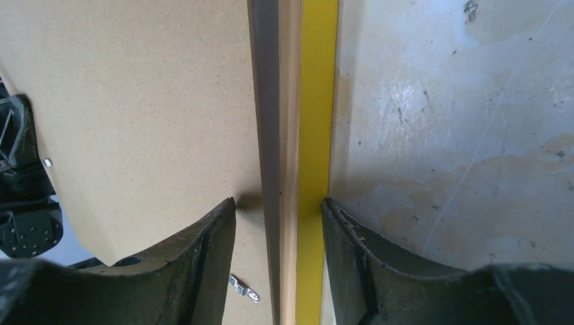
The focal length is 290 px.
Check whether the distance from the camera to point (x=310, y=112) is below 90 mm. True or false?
false
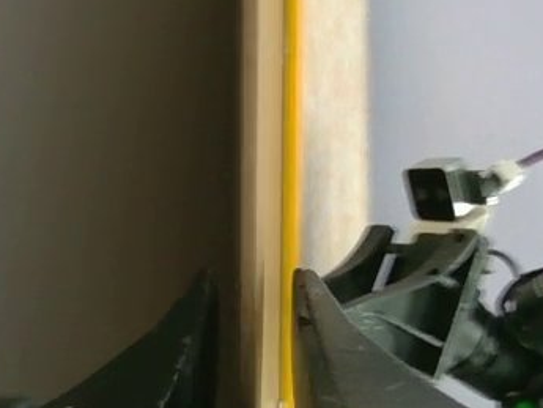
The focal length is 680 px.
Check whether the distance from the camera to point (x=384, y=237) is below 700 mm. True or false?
true
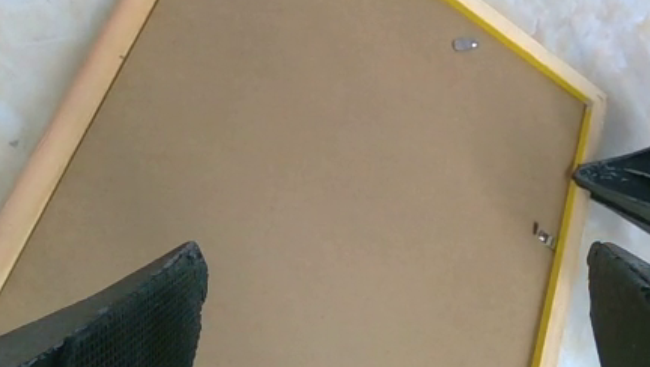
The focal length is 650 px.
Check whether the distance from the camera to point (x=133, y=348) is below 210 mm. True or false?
true
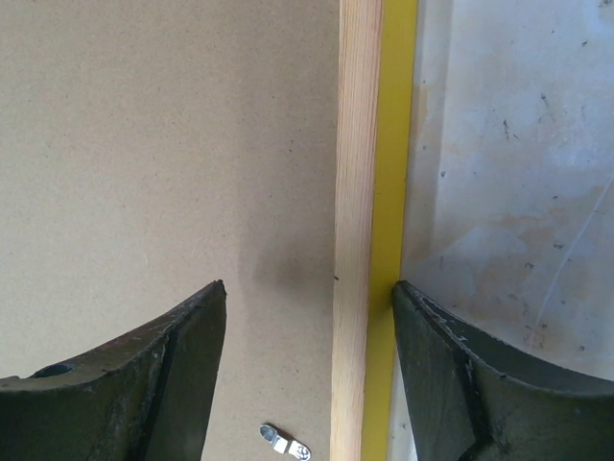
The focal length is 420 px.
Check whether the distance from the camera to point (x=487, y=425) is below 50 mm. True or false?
false
